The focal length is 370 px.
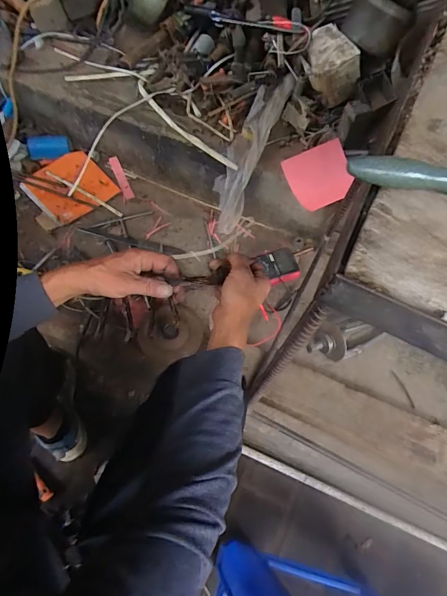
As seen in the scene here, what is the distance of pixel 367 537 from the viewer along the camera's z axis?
2.888 feet

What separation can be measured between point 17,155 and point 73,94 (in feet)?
0.851

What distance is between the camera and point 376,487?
30.84 inches

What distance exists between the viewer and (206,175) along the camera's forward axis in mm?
1039

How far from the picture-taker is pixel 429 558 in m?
0.887

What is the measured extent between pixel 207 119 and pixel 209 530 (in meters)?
0.965

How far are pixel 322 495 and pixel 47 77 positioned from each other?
1366 millimetres

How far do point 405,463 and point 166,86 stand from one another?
3.677ft

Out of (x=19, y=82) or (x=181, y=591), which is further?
(x=19, y=82)

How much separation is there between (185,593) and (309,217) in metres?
0.881

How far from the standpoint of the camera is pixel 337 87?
3.060ft

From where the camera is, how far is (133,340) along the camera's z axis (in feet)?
2.886

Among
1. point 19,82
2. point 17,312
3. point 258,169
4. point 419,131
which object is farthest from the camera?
point 19,82

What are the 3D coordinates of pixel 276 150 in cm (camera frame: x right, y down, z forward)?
(14.3, -40.1, 101.1)

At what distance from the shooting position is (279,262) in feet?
3.212

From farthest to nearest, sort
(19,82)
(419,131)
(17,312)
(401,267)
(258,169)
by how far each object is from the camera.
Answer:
(19,82) → (258,169) → (17,312) → (419,131) → (401,267)

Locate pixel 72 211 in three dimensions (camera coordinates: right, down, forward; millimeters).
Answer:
(-437, -249, 1076)

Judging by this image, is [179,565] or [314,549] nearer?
[179,565]

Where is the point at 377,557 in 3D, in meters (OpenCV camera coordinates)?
(0.355, 0.595, 0.857)

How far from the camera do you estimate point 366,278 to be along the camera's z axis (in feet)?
0.855

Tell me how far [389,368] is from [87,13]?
54.84 inches

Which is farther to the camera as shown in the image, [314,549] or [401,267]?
[314,549]

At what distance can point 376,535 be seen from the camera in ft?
2.915
